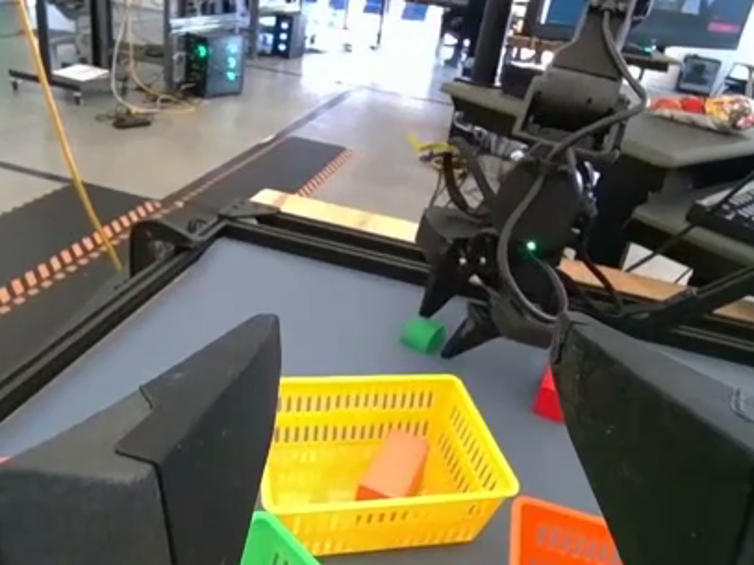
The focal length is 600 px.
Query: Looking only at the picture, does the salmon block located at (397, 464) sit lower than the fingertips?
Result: yes
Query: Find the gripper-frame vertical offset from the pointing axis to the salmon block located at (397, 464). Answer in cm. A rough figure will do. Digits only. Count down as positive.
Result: 21
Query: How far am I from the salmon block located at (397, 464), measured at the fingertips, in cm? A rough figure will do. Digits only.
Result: 31
